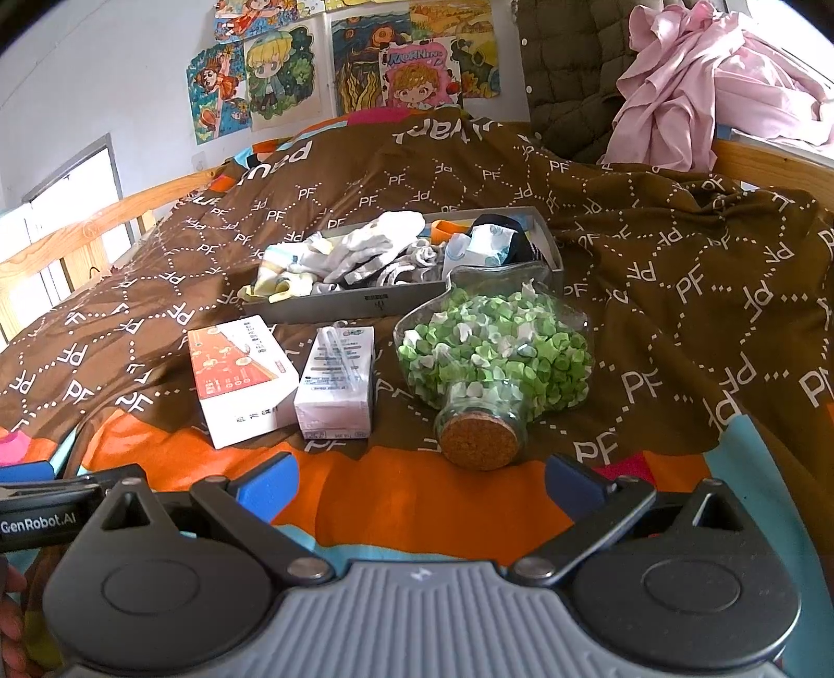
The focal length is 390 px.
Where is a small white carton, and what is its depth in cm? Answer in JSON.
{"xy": [334, 401], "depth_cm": 26.2}
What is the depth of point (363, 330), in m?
0.346
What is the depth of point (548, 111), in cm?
73.9
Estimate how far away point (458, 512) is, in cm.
19.5
